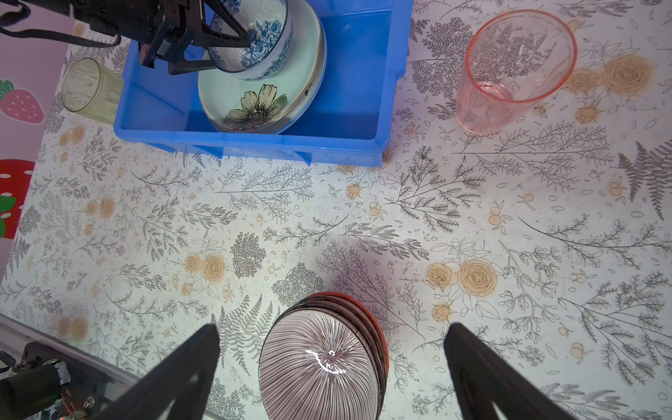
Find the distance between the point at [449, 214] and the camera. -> 28.7 cm
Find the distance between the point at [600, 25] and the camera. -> 27.4 cm
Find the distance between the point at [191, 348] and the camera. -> 7.9 cm
